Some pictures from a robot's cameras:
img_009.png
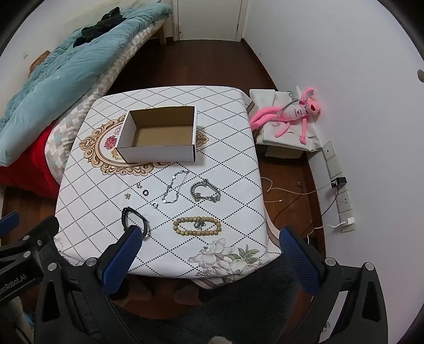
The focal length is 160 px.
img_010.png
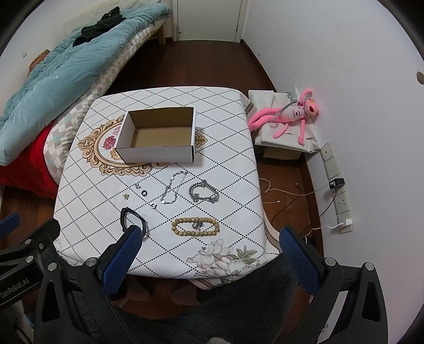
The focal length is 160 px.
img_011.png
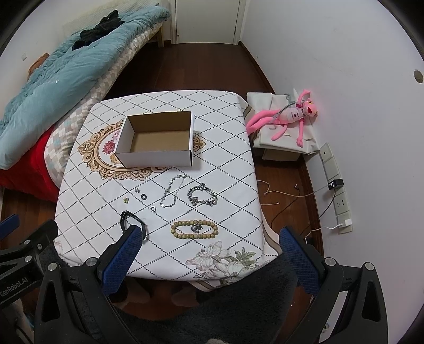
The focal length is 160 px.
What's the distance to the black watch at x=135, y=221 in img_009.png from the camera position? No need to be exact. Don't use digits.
Thirteen inches
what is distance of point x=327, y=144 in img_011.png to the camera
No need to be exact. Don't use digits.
Twenty-five inches
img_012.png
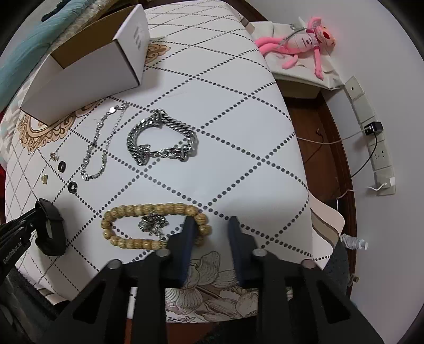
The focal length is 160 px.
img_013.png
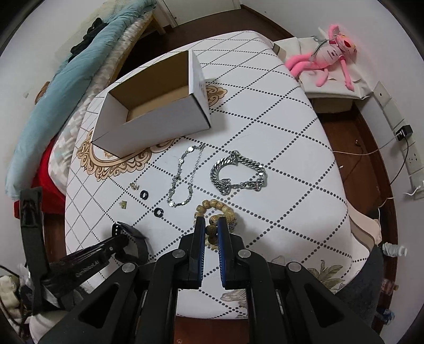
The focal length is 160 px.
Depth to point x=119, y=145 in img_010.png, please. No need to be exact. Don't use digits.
Thirteen inches
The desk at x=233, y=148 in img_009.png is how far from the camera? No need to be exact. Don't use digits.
Sixteen inches
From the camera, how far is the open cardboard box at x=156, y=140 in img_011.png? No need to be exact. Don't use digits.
Sixteen inches
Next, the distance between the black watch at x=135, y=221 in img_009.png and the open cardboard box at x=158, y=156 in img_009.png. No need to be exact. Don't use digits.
Six inches
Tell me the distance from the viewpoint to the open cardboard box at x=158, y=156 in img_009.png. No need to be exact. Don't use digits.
Fourteen inches
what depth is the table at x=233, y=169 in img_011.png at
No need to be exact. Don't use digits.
Sixteen inches
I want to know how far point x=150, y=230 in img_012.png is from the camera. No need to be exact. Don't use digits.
Five inches
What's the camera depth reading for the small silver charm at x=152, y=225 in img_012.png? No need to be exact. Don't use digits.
Five inches
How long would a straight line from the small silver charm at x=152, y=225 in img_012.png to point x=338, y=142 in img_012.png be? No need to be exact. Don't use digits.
Thirty inches
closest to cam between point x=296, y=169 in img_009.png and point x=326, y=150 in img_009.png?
Point x=326, y=150 in img_009.png
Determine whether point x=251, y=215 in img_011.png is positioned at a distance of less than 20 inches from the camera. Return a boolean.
True
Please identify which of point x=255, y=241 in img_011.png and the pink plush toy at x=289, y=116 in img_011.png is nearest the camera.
Point x=255, y=241 in img_011.png
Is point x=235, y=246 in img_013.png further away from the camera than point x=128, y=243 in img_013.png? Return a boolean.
False
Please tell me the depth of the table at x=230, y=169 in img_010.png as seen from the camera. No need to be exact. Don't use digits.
Fifteen inches
